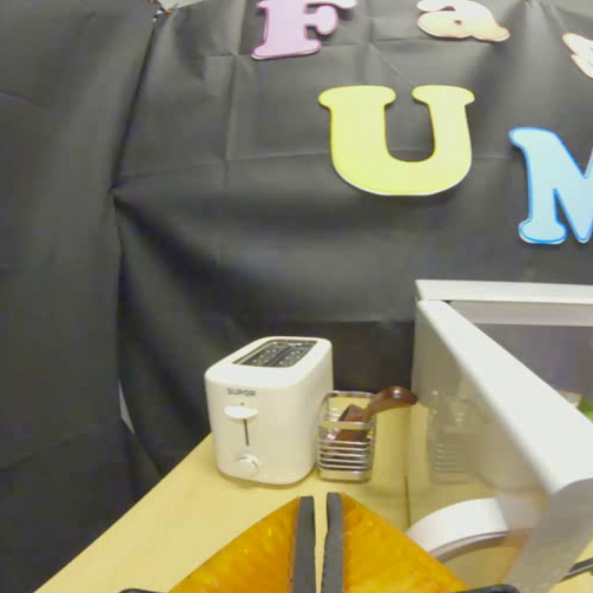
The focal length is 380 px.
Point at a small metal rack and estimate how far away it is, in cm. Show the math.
Pixel: (343, 436)
Edges: (316, 436), (375, 436)
Apparent size = 375 − 316 = 59 px
Real size ≈ 7.7 cm
Distance from the camera = focal length × real size ÷ apparent size = 380 × 7.7 ÷ 59 = 49.6 cm
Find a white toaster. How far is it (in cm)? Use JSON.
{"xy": [270, 381], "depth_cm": 42.8}
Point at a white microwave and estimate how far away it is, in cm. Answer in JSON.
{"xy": [527, 489], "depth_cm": 10.6}
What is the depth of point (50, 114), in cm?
51.8
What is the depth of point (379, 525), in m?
0.115
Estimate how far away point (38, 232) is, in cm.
56.0
